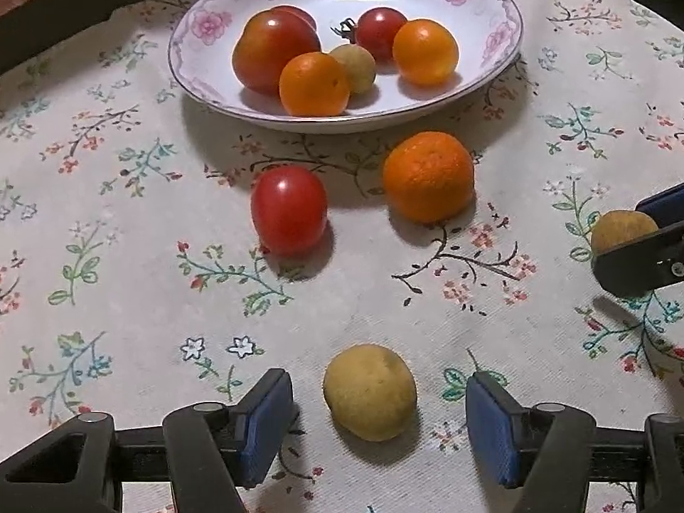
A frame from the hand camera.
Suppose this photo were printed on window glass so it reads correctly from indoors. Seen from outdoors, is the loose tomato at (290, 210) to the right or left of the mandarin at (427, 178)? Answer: right
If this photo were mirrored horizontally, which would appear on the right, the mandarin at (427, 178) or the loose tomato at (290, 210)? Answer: the loose tomato
